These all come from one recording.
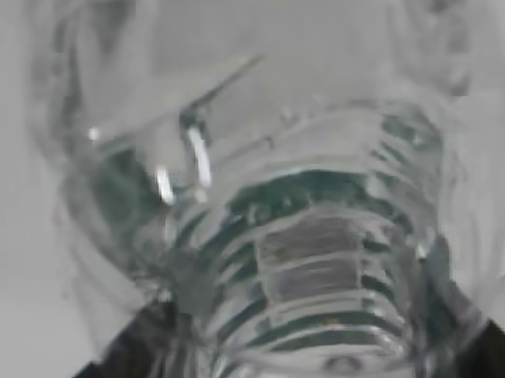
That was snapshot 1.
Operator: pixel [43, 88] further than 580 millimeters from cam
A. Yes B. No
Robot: B.
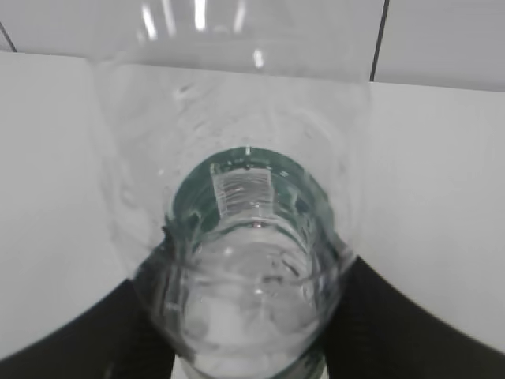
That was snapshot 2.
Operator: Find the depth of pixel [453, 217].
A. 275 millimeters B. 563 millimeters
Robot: A.
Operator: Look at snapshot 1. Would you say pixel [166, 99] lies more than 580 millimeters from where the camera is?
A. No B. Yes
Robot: A.
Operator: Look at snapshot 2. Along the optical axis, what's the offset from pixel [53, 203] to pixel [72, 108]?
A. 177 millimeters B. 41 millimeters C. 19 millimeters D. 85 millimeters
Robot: D.
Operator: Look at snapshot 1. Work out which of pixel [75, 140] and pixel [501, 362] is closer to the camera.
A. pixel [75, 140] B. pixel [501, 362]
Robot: B.
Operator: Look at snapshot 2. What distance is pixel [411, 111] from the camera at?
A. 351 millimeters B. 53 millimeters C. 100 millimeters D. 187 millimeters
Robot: A.
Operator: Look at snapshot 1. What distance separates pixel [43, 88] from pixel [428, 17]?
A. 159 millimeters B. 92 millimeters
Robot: A.
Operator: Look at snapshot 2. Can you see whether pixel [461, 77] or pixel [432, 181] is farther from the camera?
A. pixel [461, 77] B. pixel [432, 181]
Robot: A.
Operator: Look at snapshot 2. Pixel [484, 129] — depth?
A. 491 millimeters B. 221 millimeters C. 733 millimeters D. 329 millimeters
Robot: D.
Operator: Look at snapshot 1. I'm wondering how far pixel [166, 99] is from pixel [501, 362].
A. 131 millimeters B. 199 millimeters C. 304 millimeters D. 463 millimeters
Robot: B.
